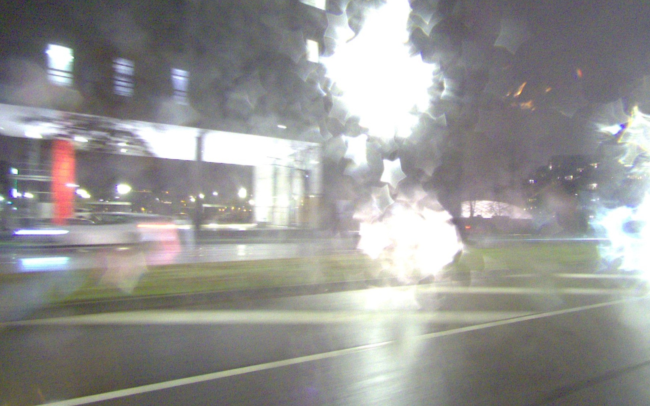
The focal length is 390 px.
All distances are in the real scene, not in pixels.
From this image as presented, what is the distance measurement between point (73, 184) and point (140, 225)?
894 inches

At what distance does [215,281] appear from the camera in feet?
22.9

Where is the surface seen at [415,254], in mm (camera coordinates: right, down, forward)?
(2837, 1534, 12009)

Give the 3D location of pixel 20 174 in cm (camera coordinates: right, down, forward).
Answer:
(-2459, -215, 3350)

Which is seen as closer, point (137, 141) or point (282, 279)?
point (282, 279)

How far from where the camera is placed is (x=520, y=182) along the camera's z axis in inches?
1329

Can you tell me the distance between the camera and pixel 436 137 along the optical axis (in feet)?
109

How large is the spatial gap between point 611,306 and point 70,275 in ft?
31.4

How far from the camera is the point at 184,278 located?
281 inches

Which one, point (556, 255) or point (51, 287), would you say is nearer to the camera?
point (51, 287)

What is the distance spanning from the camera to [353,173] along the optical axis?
33695 mm

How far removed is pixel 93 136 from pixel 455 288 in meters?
17.7

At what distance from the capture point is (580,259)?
11.5m

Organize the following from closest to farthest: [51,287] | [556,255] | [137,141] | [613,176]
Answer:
1. [51,287]
2. [556,255]
3. [137,141]
4. [613,176]

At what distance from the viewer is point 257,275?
7.77 m

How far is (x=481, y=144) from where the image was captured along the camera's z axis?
90.9ft

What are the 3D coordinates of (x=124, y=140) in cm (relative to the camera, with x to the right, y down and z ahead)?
(-966, -290, 1978)

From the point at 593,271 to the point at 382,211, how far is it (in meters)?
25.3

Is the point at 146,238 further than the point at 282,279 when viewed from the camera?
Yes

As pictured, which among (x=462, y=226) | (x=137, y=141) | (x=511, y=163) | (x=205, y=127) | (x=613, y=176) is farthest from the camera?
(x=613, y=176)

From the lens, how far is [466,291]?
7.45 meters

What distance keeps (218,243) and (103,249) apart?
568 cm

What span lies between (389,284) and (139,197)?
22.5 metres
